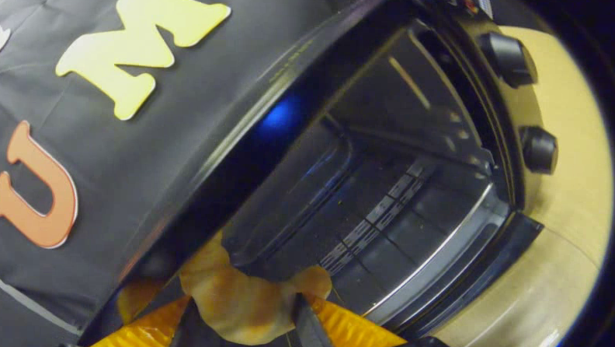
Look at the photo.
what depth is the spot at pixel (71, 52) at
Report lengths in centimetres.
30.6 centimetres

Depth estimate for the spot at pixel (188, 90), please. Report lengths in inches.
16.7 inches

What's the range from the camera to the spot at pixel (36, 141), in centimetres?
30.5 centimetres

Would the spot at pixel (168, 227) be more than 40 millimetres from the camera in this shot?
yes

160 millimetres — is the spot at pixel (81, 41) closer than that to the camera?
no

